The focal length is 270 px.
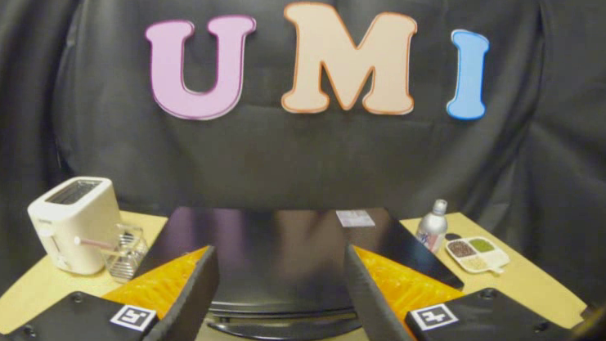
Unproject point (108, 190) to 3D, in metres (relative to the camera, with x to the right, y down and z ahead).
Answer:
(-0.425, 0.064, 0.476)

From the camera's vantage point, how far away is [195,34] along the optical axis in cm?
58.0

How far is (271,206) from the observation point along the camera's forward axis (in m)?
0.748

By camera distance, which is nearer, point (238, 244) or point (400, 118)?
point (238, 244)

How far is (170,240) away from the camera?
0.288 metres

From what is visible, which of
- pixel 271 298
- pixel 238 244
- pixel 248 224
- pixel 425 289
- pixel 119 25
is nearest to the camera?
pixel 425 289

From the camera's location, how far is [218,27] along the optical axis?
57.0 cm

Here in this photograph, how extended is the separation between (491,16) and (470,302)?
0.994 m

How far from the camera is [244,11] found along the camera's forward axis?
56.6 cm

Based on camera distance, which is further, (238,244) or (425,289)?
(238,244)

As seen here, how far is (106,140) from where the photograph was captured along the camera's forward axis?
2.138 ft

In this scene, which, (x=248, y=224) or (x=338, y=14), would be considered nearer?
(x=248, y=224)

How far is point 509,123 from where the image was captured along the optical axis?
717 mm

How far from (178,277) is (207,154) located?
623 millimetres

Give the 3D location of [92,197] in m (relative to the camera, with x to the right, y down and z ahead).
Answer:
(-0.407, 0.073, 0.401)

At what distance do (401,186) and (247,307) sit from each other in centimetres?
66.3

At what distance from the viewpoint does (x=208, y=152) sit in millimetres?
684

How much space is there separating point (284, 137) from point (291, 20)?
35.4 cm

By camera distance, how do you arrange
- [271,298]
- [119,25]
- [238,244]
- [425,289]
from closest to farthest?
1. [425,289]
2. [271,298]
3. [238,244]
4. [119,25]

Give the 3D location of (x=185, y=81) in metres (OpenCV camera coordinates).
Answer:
(-0.311, -0.265, 0.621)

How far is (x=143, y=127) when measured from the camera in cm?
65.2

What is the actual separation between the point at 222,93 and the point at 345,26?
38.0 cm

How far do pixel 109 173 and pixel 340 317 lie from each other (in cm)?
80.8
